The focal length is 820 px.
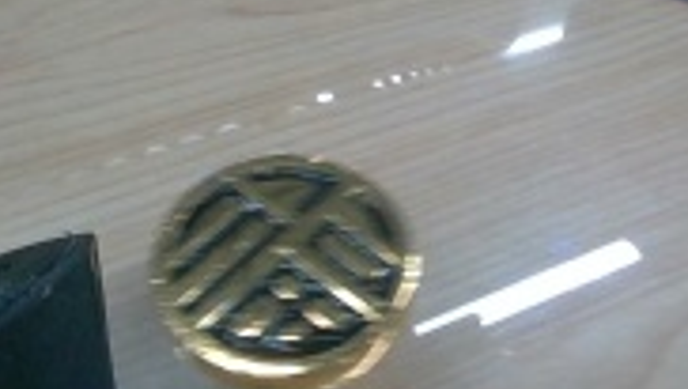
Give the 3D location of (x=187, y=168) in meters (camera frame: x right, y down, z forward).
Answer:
(-0.028, -0.005, 0.154)

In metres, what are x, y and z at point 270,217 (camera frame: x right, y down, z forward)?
(-0.009, 0.003, 0.108)

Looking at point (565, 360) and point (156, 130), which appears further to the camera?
point (156, 130)

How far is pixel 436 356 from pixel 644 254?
4.5 cm

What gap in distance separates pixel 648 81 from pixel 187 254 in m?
0.113

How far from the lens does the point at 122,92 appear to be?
0.542 feet

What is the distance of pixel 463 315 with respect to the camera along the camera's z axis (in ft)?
0.451

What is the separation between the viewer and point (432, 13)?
181 mm

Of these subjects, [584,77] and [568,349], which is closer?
[568,349]

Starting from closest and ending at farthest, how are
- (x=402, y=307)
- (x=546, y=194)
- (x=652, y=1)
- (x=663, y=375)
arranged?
1. (x=402, y=307)
2. (x=663, y=375)
3. (x=546, y=194)
4. (x=652, y=1)

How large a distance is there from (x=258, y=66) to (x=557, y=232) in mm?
69

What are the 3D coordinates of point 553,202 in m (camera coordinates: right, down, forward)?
(0.040, 0.001, 0.152)

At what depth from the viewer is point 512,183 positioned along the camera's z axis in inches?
6.08

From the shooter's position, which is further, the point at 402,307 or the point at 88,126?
the point at 88,126

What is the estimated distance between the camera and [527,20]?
0.181 meters

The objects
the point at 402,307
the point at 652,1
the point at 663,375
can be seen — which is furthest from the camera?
the point at 652,1

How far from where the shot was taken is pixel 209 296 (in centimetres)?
10.1

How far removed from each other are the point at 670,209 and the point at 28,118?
0.122 metres

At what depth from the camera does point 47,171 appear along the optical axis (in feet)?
0.503

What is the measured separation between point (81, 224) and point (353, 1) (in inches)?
2.99

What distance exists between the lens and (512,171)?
0.512 ft

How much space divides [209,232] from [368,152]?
0.058 meters

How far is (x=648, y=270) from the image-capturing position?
5.65 inches
